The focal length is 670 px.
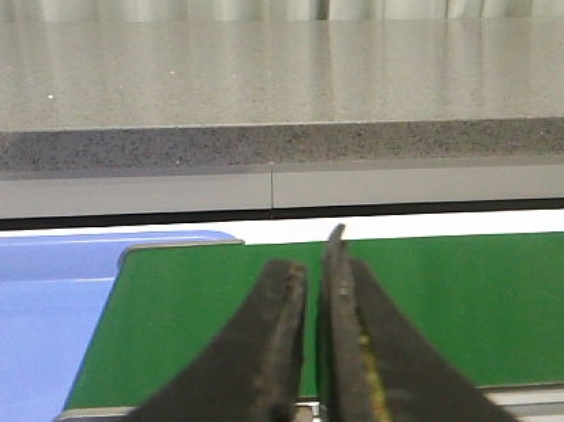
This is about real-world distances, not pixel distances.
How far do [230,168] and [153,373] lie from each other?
30.8 cm

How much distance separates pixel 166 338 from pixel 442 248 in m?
0.184

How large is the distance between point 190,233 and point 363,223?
0.534ft

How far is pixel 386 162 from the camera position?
0.618 metres

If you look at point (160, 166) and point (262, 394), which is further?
point (160, 166)

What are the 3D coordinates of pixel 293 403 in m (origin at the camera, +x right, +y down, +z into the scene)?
(0.002, 0.025, 0.091)

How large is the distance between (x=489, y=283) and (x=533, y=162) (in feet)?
0.899

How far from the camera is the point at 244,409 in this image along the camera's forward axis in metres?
0.072

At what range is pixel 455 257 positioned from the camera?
0.419 m

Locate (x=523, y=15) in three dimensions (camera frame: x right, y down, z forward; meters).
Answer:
(0.453, -0.365, 1.208)

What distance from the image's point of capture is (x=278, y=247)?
1.447 feet

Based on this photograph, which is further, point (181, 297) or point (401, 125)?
point (401, 125)

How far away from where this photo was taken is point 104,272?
0.540 metres

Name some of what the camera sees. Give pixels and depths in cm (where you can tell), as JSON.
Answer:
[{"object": "green conveyor belt", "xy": [534, 302], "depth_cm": 37.2}, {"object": "grey speckled counter", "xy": [316, 102]}]

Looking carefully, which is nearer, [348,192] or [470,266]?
[470,266]

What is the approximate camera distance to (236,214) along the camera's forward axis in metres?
0.643

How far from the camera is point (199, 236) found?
1.778 feet

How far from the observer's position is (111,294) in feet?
1.295
